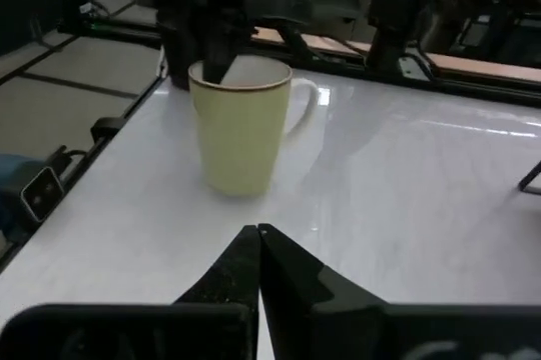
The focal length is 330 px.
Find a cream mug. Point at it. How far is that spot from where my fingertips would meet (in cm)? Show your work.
Where the fingertips would meet: at (256, 237), depth ≈ 10.9 cm
Cream mug: at (240, 105), depth ≈ 26.8 cm
Forward = object depth - fingertip depth = 26.8 - 10.9 = 15.9 cm
Right of the fingertips ≈ 0.3 cm
Down from the fingertips ≈ -8.2 cm
Distance = √(forward² + right² + down²) = √(15.9² + 0.3² + (-8.2)²) = 17.9 cm
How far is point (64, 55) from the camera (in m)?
2.804
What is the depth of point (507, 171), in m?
0.412
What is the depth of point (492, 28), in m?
2.185
